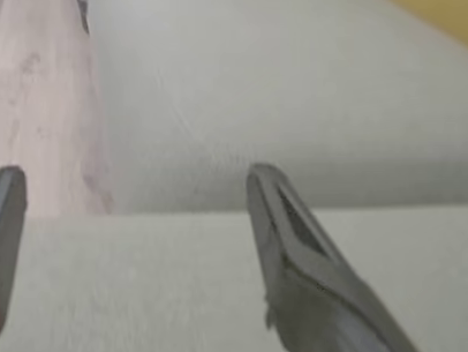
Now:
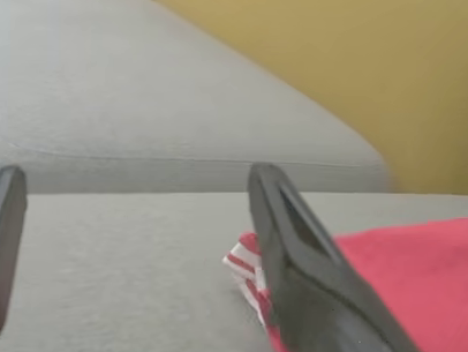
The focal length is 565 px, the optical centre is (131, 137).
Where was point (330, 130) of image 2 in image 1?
out of view
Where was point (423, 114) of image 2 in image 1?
out of view
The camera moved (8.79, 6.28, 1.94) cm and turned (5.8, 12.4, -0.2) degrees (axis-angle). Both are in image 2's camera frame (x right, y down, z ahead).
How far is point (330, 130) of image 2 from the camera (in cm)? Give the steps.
In image 1: out of view, so can't triangulate
Depth by eye ≈ 73.2 cm
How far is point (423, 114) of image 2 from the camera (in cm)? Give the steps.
In image 1: out of view, so can't triangulate
Depth by eye ≈ 74.6 cm
